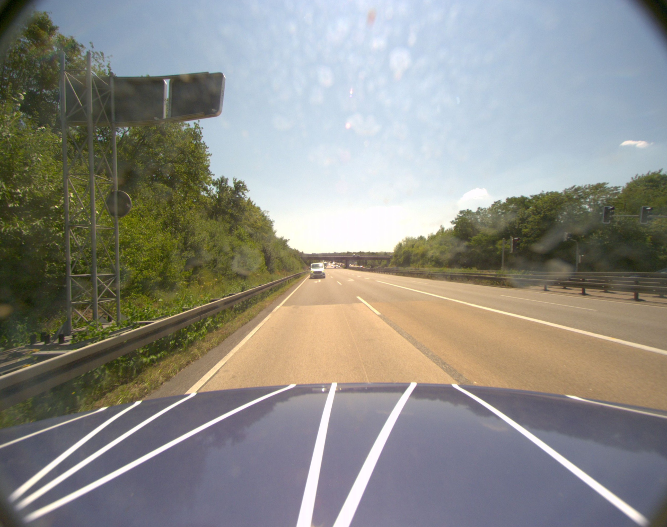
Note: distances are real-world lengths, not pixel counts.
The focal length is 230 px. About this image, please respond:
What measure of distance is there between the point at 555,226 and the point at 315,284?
45.1m

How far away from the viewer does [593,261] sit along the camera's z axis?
120 ft

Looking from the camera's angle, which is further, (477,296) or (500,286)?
(500,286)

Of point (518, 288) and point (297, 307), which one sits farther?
point (518, 288)

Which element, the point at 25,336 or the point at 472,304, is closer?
the point at 25,336

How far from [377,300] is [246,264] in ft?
40.9

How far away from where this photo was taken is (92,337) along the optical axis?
426 cm

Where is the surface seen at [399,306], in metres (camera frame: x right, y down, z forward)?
(2.52, 1.57, 9.08)

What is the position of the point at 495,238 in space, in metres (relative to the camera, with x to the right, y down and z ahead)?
(34.24, -5.94, 49.84)

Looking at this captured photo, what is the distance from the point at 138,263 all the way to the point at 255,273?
1438 cm

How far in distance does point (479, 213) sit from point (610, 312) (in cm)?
6113

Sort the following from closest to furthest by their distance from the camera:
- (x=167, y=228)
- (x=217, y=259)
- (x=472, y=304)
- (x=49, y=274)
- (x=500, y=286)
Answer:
1. (x=49, y=274)
2. (x=472, y=304)
3. (x=167, y=228)
4. (x=217, y=259)
5. (x=500, y=286)

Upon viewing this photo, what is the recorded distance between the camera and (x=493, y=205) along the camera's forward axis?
52.2m

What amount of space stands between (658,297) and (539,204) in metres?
44.4

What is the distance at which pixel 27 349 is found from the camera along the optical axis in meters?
4.08

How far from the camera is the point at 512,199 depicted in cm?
5007

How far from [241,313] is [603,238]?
169 feet

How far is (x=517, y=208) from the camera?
1942 inches

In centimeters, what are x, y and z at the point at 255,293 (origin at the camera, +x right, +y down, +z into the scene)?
(-317, 111, 934)

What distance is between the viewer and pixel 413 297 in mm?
11523

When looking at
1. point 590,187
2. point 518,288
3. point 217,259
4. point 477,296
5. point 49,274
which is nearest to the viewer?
point 49,274

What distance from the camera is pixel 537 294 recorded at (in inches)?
530

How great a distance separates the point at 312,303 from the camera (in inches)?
413
